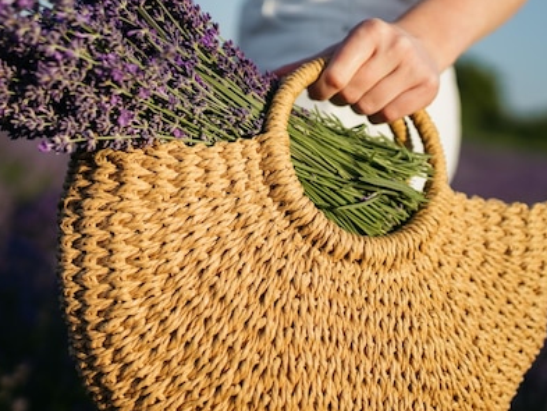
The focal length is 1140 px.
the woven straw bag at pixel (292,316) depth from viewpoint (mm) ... 881
